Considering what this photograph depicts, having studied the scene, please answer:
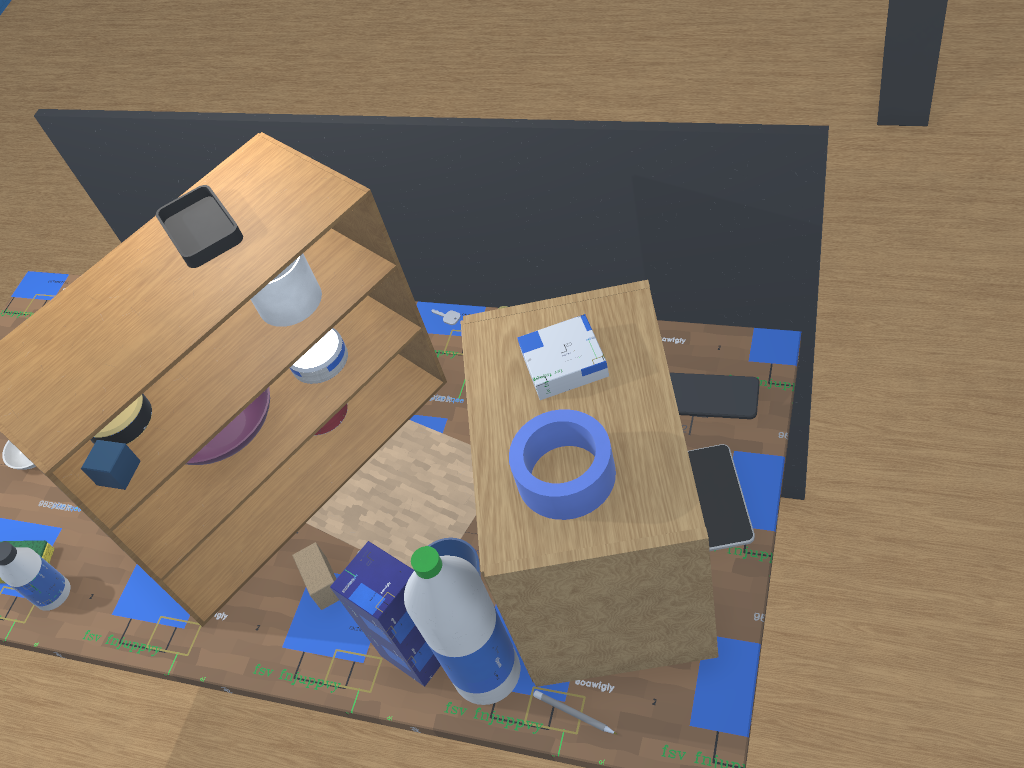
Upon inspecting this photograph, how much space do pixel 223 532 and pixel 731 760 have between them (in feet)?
2.55

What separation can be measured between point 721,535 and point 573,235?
0.69m

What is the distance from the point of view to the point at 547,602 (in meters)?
1.13

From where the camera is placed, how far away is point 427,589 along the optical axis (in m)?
1.11

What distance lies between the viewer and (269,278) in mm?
1249

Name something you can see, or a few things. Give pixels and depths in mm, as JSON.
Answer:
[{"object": "phone", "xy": [716, 395], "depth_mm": 1508}, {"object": "box", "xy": [385, 610], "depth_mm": 1180}]

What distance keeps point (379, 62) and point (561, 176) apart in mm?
2174

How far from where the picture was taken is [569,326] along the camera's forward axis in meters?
1.20

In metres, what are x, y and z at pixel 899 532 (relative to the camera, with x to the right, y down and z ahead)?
(0.848, 0.325, 2.296)

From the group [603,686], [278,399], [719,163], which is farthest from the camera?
[719,163]

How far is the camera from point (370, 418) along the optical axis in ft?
5.26

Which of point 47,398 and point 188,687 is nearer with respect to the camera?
point 47,398

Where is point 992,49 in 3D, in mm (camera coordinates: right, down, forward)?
(1441, -1003, 3149)

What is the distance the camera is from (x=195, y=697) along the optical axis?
2.38 meters

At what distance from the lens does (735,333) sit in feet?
5.18

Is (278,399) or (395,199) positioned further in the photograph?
(395,199)

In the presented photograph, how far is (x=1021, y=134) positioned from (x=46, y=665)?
9.530 ft

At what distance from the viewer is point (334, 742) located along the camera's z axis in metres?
2.25
